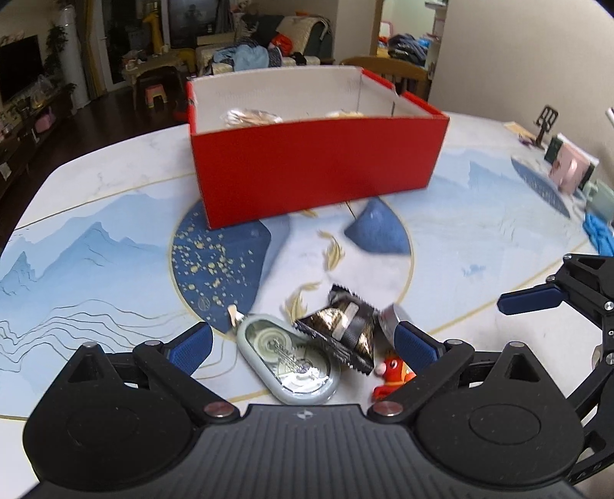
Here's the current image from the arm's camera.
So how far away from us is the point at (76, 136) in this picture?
The point at (76, 136) sits about 2160 millimeters away.
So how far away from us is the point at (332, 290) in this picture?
The point at (332, 290) sits about 237 millimeters away.
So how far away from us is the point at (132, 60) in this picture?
The point at (132, 60) sits about 2353 millimeters away.
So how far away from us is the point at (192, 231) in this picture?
The point at (192, 231) sits about 285 millimeters away.
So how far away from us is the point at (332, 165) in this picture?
The point at (332, 165) sits about 274 millimeters away.
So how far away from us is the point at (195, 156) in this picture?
The point at (195, 156) sits about 216 millimeters away.
